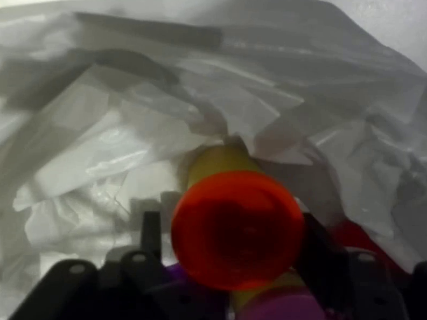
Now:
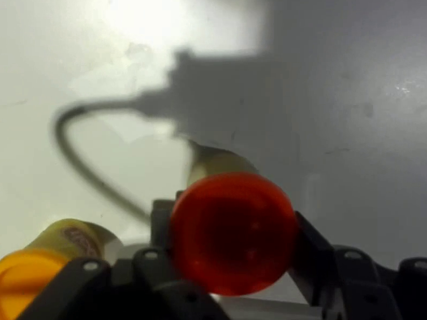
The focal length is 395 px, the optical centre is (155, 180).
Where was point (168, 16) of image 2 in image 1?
out of view
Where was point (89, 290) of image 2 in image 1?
on the gripper
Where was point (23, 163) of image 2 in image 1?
out of view
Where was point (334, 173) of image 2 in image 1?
out of view
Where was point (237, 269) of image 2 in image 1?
moved
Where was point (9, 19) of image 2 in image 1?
out of view
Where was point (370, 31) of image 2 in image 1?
out of view
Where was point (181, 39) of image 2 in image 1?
out of view
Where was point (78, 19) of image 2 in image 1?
out of view
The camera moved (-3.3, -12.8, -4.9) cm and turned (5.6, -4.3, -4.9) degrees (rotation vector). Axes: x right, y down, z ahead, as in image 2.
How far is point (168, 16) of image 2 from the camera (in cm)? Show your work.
In image 1: out of view, so can't triangulate
Depth by eye ≈ 18.4 cm
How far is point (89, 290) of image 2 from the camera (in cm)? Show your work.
In image 1: it moves with the camera, so can't triangulate
Depth by eye ≈ 10.6 cm
